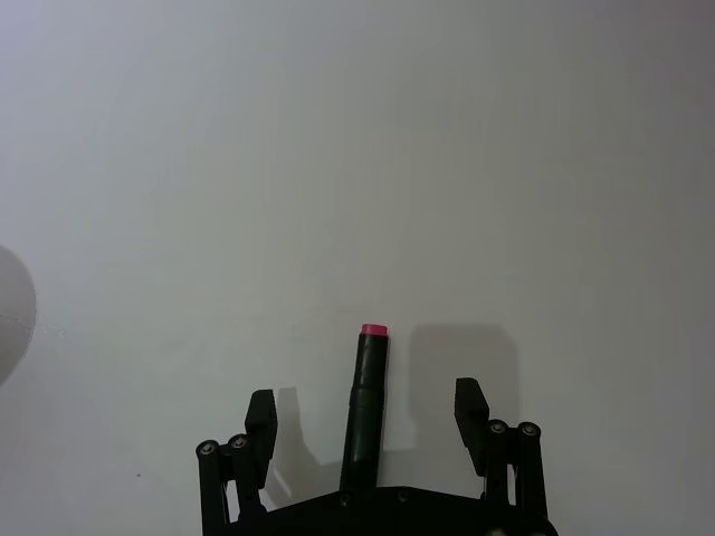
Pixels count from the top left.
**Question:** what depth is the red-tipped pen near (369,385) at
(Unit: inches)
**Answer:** It's 7.9 in away.

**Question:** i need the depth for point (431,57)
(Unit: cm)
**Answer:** Roughly 27.3 cm from the viewpoint.

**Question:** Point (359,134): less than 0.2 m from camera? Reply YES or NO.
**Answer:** NO

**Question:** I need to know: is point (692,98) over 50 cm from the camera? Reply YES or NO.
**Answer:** NO

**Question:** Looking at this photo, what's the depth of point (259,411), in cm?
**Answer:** It's 15.4 cm away.

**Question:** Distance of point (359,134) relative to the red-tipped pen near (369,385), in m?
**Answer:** About 0.142 m, straight-line.

